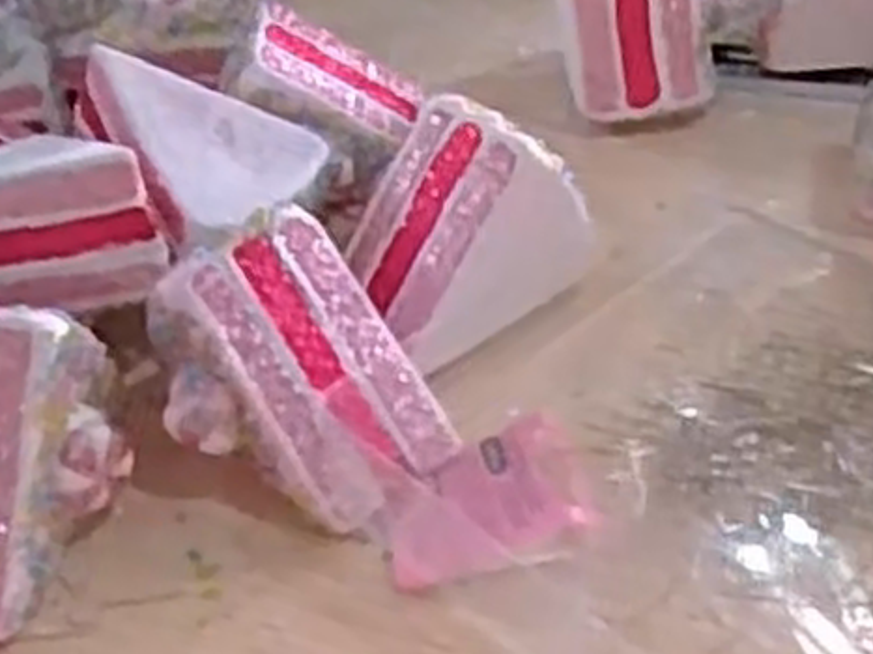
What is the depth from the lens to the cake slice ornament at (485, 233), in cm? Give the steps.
Edge pixels: (364, 289), (560, 158)
Physical span across the view ≈ 7.4 cm
Span in the image = √((560 − 364)² + (289 − 158)²) = 236 px
Focal length ≈ 1490 px
Depth = focal length × physical span / span in the image = 1490 × 7.4 / 236 = 46.7 cm
